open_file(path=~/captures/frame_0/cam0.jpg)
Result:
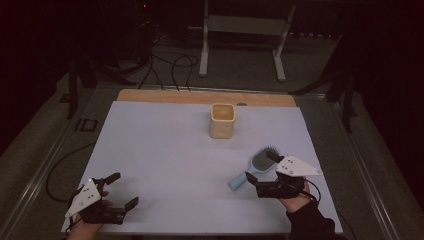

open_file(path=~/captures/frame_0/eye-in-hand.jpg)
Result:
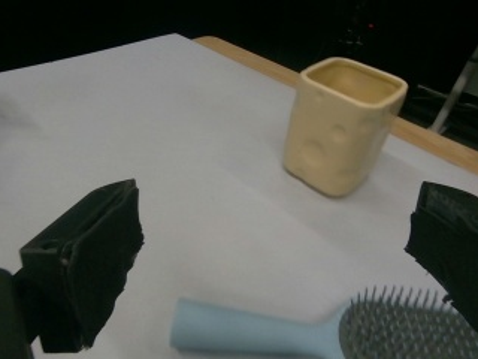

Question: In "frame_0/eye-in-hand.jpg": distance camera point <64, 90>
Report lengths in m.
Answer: 0.455

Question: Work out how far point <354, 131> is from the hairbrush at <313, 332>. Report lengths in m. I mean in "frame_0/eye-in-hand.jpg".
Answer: 0.162

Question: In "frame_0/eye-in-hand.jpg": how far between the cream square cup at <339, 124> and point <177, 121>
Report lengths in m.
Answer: 0.220

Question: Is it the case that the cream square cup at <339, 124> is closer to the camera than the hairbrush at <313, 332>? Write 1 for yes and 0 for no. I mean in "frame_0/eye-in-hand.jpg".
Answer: 0

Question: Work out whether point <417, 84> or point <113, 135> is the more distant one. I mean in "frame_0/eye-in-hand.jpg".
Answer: point <417, 84>

